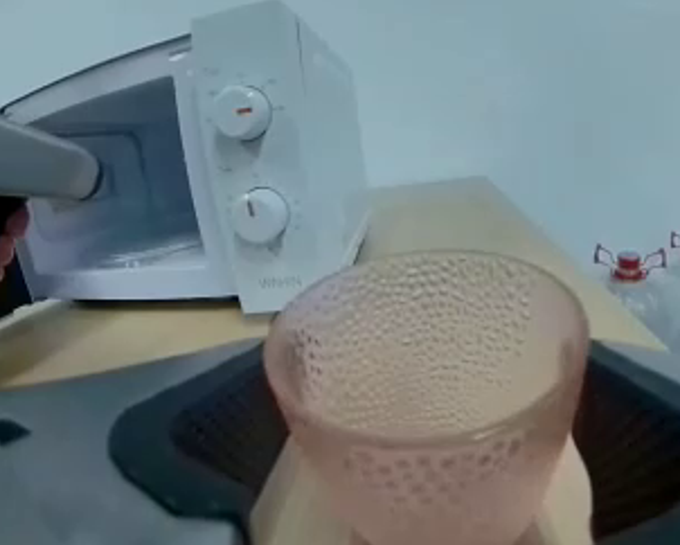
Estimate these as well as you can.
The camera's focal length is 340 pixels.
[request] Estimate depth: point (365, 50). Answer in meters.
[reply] In this image, the depth of point (365, 50) is roughly 0.780 m.
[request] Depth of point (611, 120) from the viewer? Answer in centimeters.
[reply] In this image, the depth of point (611, 120) is roughly 66.0 cm.
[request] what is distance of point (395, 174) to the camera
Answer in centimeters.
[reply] The camera is separated from point (395, 174) by 89.6 cm.
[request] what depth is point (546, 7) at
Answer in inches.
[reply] The estimated depth of point (546, 7) from the camera is 23.2 in.
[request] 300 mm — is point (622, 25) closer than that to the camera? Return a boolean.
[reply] False
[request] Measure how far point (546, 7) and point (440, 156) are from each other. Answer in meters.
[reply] Point (546, 7) and point (440, 156) sit about 0.513 m from each other.
